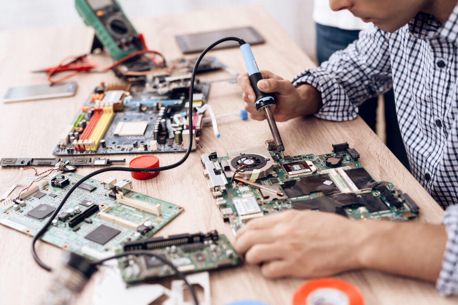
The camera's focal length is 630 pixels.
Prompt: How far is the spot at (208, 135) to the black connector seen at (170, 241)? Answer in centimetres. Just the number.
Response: 30.7

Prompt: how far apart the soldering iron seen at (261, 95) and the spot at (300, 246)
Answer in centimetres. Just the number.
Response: 32.9

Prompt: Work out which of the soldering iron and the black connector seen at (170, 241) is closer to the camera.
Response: black connector

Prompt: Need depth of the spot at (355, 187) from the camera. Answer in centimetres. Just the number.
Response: 90.1

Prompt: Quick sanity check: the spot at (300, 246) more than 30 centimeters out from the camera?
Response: Yes.

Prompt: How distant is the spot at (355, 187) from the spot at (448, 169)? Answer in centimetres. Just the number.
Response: 17.9

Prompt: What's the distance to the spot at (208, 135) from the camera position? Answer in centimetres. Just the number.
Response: 108.8

